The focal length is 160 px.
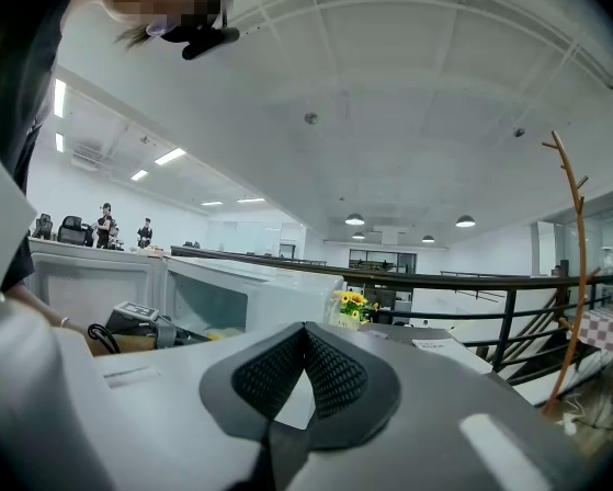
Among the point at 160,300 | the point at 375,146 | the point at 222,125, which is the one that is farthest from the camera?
the point at 375,146

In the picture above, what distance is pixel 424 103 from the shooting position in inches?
70.26

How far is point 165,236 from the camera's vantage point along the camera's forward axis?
452.3 cm

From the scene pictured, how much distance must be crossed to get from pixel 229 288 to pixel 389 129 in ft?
11.56

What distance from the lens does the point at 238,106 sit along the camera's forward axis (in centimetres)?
185.8

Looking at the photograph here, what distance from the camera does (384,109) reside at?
2.10 m

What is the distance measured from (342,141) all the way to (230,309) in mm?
3462

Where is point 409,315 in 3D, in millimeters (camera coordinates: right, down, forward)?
(593, 406, 828)

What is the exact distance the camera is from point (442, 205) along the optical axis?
4262mm

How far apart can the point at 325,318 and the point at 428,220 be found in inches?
270.26

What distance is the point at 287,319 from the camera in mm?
216

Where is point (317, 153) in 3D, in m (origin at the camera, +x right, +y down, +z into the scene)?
(0.239, -2.011, 3.342)

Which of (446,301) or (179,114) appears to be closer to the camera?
(179,114)

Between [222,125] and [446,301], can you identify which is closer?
[222,125]

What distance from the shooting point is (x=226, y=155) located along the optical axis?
6.514 feet

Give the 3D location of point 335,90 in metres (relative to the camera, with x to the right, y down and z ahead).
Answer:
(0.431, -2.357, 1.927)

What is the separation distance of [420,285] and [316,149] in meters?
3.34

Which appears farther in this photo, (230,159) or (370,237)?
(370,237)

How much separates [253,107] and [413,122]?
2733 millimetres

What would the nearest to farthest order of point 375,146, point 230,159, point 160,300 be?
point 160,300 < point 230,159 < point 375,146

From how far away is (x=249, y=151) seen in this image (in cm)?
232.3

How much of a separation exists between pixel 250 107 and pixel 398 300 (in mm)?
8567

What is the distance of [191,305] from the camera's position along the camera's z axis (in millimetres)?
449
